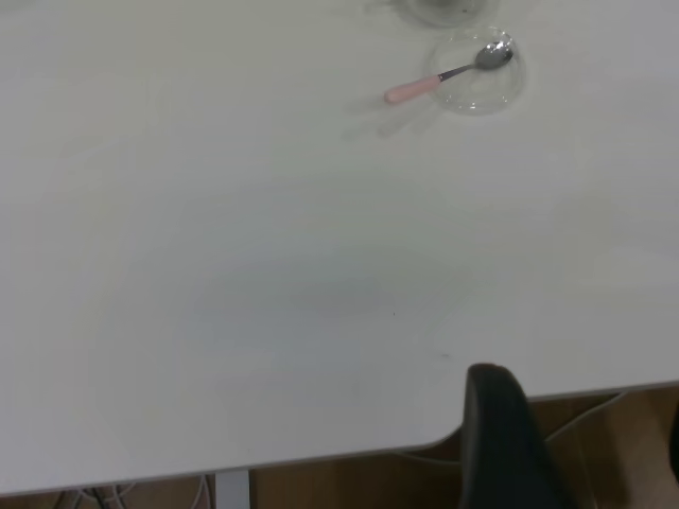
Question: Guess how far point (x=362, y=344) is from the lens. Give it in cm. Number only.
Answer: 48.2

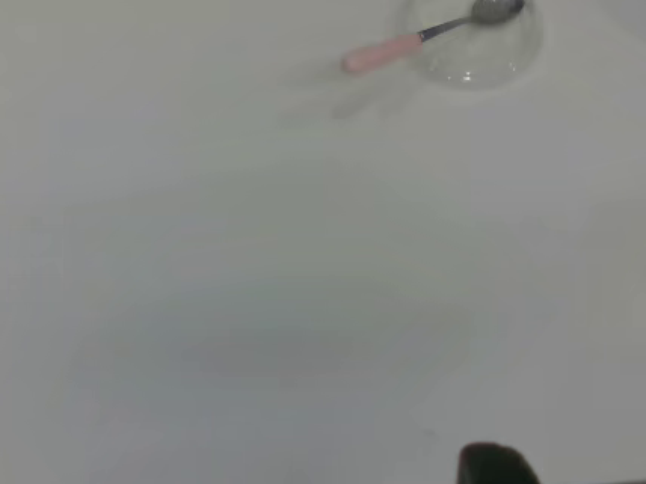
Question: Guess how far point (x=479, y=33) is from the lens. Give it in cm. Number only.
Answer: 59.3

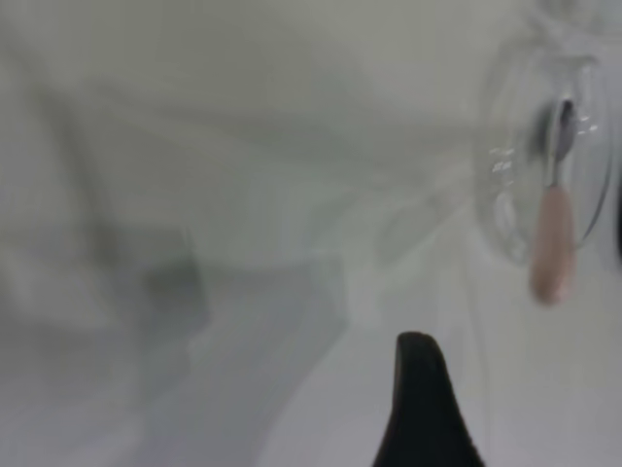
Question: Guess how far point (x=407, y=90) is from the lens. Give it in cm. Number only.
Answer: 18.7

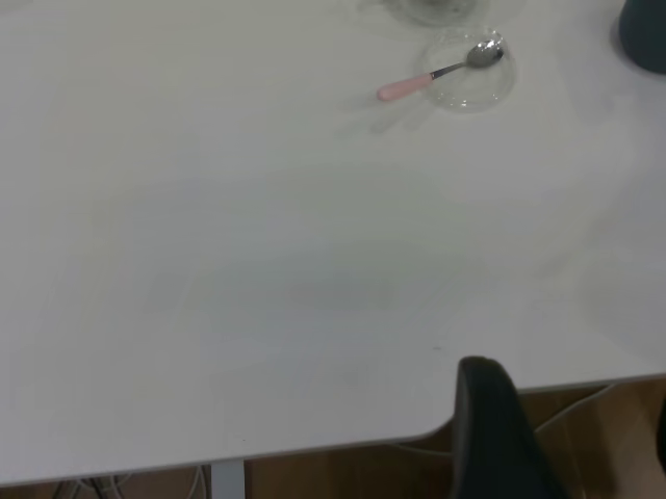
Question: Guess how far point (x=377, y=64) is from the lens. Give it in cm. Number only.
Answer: 58.8

